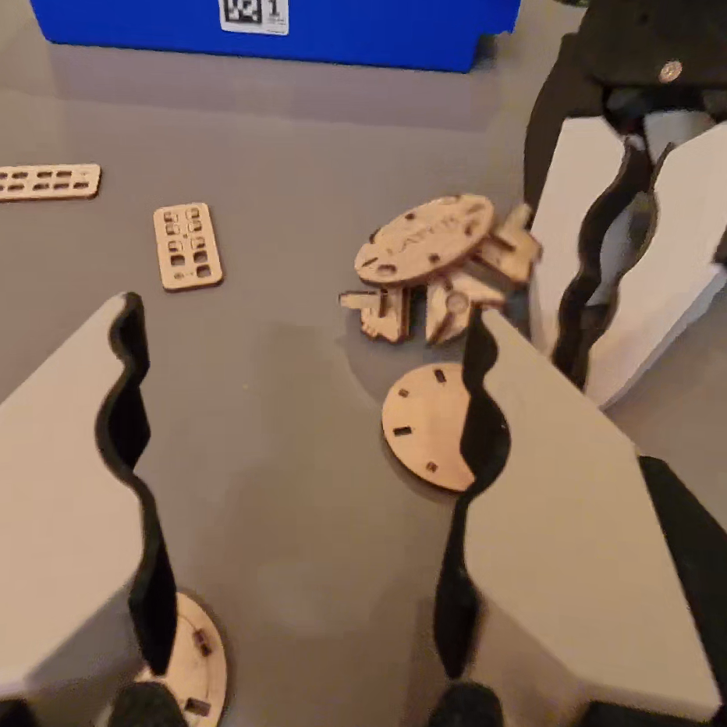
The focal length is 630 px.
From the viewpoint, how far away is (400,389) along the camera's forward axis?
0.23 metres

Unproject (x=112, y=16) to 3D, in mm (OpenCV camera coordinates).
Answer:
(-153, -206, 365)

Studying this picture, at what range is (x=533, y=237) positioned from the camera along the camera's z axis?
0.23 metres

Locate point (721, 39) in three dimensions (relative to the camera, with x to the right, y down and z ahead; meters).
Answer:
(0.104, -0.095, 0.196)

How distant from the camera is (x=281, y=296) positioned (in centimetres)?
25.8

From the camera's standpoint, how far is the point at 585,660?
0.07m

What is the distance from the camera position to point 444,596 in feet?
0.49

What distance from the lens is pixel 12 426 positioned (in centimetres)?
9.1

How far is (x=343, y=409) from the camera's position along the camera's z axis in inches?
8.83

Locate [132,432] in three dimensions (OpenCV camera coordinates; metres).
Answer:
(-0.036, 0.011, 0.094)

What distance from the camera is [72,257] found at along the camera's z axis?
261 mm

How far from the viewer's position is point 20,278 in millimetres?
251
